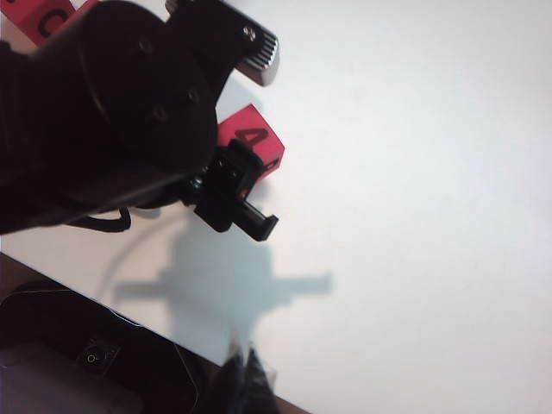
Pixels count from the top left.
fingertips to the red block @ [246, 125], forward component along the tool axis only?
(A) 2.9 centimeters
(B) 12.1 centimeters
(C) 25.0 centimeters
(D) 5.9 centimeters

C

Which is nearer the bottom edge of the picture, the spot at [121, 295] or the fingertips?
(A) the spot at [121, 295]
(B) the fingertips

B

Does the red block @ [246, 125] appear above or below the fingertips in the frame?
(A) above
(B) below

A

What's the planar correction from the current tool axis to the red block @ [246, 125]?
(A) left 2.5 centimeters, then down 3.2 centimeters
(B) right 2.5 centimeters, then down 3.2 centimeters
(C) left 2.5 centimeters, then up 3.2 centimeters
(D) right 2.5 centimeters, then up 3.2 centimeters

A

